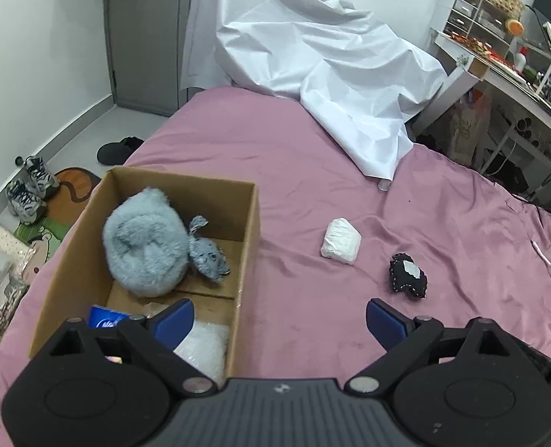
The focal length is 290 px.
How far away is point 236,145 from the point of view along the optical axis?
427mm

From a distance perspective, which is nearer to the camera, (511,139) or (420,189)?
(420,189)

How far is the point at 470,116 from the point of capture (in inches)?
27.39

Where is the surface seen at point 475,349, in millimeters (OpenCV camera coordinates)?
(60, 37, 64)

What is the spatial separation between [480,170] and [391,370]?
103.0cm

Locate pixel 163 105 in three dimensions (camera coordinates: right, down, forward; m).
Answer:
(-0.561, -0.590, 1.257)

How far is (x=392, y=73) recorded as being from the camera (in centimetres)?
55.4

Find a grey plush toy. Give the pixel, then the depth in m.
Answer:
[146, 242], 0.227 m

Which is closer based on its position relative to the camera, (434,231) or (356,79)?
(434,231)

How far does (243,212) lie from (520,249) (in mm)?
523

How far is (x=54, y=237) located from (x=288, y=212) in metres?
0.88

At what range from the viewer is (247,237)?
0.21 m

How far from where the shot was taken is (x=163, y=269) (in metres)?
0.22

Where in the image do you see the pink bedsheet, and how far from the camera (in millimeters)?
[322, 170], 421 millimeters

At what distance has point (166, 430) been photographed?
4.2 centimetres

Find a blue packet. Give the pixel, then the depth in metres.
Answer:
(106,318), 0.221 metres

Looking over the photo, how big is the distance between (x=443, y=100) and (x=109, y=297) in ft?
2.39

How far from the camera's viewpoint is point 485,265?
0.34m

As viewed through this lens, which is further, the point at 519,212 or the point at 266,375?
the point at 519,212

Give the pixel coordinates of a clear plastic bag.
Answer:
(203, 346)

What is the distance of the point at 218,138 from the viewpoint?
0.43m

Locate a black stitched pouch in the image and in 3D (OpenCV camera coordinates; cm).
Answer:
(407,276), at (15.0, 5.9, 29.5)

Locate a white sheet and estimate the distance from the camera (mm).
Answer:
(322, 78), 553 mm
